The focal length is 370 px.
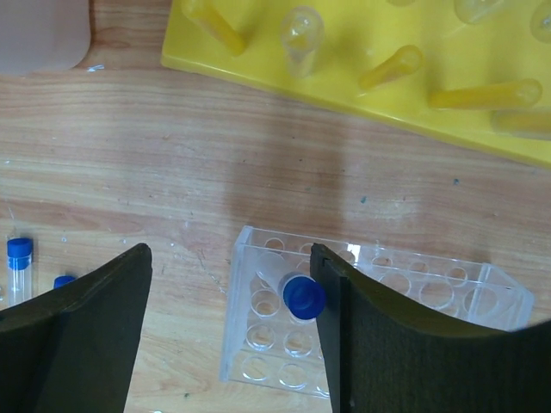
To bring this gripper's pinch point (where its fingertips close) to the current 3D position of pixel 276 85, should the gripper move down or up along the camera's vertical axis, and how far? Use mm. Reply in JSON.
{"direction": "up", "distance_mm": 76}

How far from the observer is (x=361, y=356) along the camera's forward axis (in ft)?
0.279

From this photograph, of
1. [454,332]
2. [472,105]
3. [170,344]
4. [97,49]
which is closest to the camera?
[454,332]

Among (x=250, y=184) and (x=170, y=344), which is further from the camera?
(x=170, y=344)

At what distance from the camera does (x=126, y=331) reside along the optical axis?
11.1 centimetres

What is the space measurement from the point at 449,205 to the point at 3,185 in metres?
0.254

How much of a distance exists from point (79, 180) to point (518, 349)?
0.218 meters

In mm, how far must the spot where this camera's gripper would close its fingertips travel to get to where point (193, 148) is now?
75

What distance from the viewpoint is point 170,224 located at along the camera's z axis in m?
0.208

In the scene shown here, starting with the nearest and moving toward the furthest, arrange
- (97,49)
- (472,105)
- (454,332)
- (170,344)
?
(454,332), (472,105), (97,49), (170,344)

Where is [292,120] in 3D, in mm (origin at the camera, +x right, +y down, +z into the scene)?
(8, -44, 191)

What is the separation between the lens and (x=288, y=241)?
206 millimetres

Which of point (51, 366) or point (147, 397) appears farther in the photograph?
point (147, 397)

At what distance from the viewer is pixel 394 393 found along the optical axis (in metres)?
0.067

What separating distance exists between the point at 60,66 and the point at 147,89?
0.042 m

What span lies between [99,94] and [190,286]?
12.1cm

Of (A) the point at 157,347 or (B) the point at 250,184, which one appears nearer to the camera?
(B) the point at 250,184

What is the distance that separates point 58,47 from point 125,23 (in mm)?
42

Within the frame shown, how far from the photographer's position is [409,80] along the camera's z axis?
171mm

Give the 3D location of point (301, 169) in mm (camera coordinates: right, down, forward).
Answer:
(13, -20, 196)

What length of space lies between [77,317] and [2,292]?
0.669ft

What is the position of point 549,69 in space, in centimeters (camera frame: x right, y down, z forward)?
(11.6, -5.9, 16.6)

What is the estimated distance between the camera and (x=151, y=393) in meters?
0.236

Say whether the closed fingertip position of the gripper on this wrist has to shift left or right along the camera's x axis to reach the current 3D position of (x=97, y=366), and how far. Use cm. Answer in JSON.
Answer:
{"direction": "left", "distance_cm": 2.6}

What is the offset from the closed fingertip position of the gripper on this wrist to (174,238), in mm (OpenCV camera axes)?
(-40, 0, 62)

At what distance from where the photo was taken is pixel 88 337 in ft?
0.276

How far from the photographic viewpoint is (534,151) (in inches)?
6.87
